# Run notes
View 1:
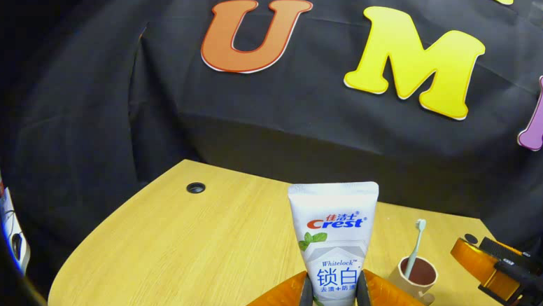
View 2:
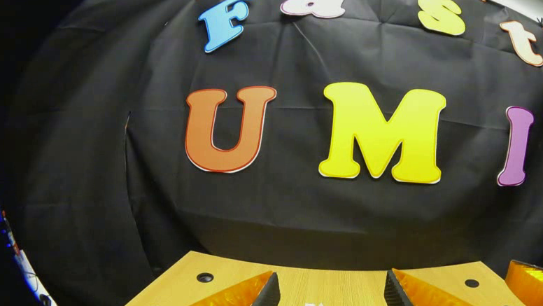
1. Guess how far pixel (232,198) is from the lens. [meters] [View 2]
0.703 m
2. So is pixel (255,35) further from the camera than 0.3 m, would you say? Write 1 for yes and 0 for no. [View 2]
1
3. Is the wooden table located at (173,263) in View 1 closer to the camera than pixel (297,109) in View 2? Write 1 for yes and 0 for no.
1
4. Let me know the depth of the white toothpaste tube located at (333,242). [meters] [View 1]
0.100 m
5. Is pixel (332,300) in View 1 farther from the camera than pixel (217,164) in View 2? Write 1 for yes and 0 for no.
0
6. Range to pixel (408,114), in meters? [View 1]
0.542 m
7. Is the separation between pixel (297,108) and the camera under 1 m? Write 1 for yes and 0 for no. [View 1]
1
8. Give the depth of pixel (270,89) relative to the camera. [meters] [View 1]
0.633 m
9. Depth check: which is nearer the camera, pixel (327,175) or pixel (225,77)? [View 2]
Pixel (327,175)
